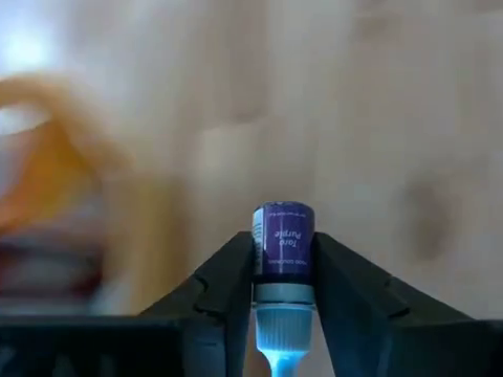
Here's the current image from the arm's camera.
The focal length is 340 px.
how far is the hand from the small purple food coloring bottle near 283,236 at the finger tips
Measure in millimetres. Roughly 17 millimetres.
